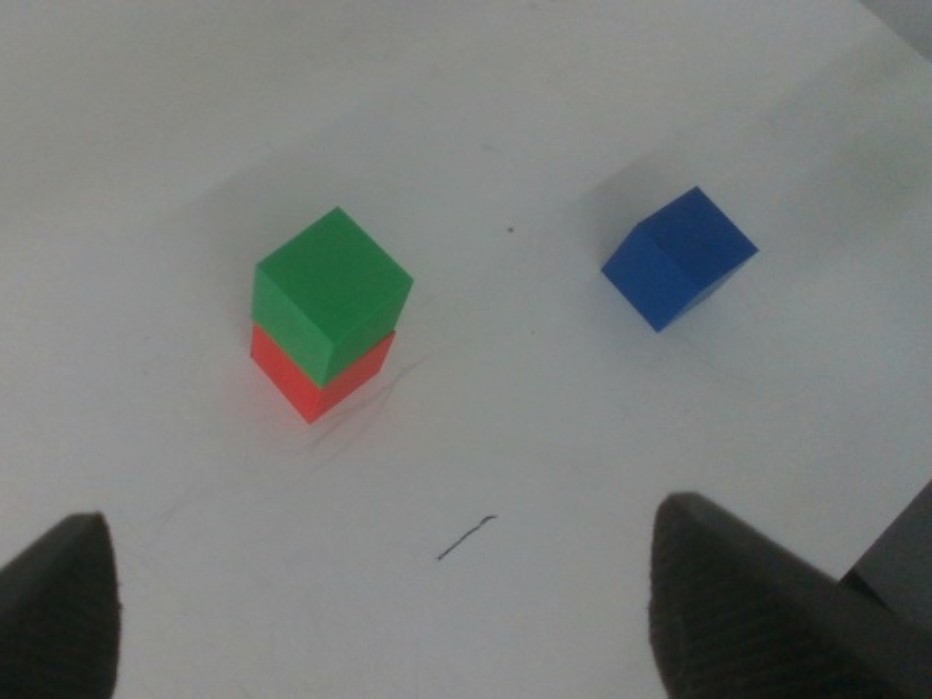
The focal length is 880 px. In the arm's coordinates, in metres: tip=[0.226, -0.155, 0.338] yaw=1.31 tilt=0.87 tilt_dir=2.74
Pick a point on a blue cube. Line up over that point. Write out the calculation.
Blue cube: at (682, 251)
Going straight down, the gripper lands: below the image
Gap right in the image ≈ 0.214 m
Gap up in the image ≈ 0.241 m
Image right, in the arm's axes = (cos(yaw), sin(yaw)) = (cos(1.31), sin(1.31)) = (0.258, 0.966)
Image up, in the arm's axes = (-sin(yaw), cos(yaw)) = (-0.966, 0.258)
Move = gap right · image right + gap up · image up = 0.214 · (0.258, 0.966) + 0.241 · (-0.966, 0.258) = (-0.178, 0.269) m
New position = tip + move = (0.226, -0.155) + (-0.178, 0.269) = (0.048, 0.114) m
Length of the move = √((-0.178)² + 0.269²) = 0.323 m
Lined up before the move (within 0.02 m)? 0.323 ≥ 0.02, so no
